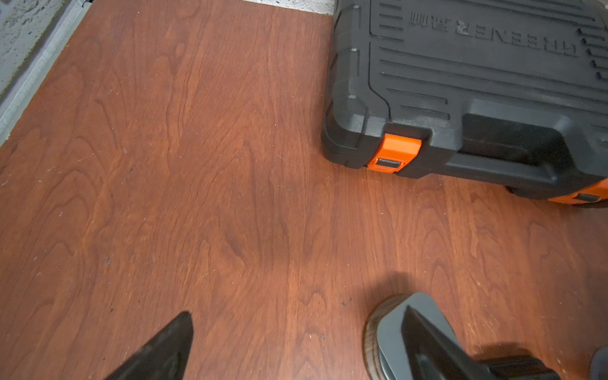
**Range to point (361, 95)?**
The range from the camera to point (361, 95) is 20.2 cm.

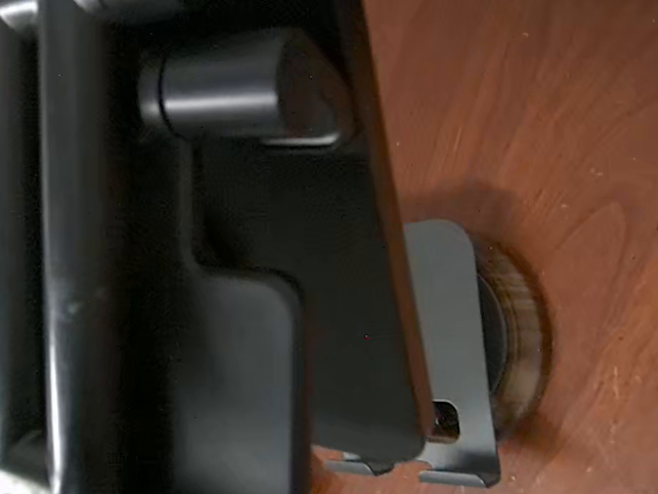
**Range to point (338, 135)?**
The range from the camera to point (338, 135) is 10.0 cm.

